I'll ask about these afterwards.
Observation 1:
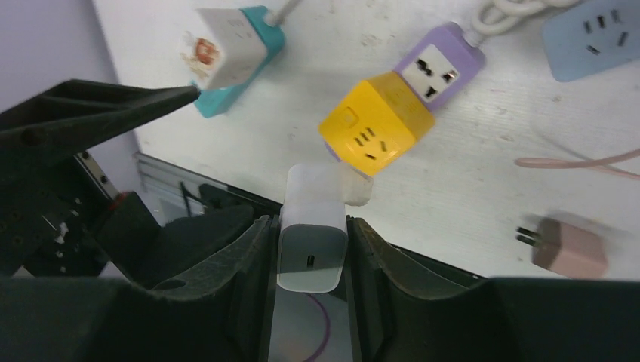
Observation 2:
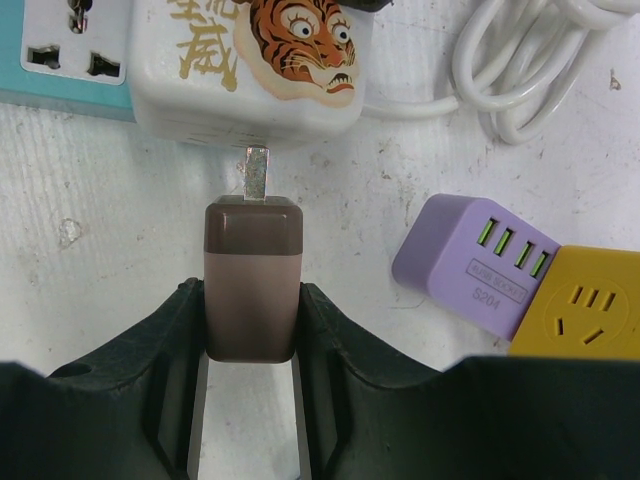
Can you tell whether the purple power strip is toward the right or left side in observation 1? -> Right.
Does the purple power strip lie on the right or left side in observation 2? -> Right.
